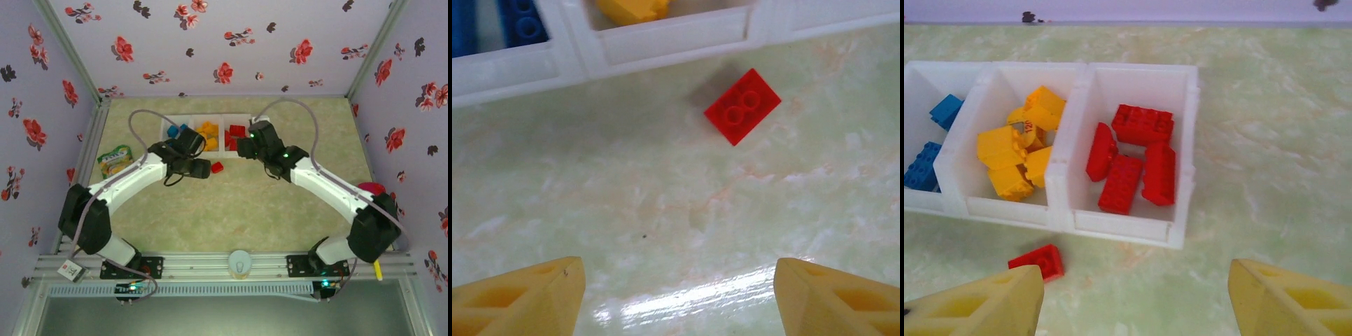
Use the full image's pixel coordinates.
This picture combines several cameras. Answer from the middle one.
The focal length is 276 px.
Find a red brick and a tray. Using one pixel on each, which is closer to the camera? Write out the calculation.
Red brick: pixel (742, 106), depth ≈ 19.3 cm
Tray: pixel (662, 42), depth ≈ 16.8 cm
Comparison: 16.8 < 19.3
Closer to the camera: tray
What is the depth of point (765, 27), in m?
0.174
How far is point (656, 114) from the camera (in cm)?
20.8
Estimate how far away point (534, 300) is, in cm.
6.4
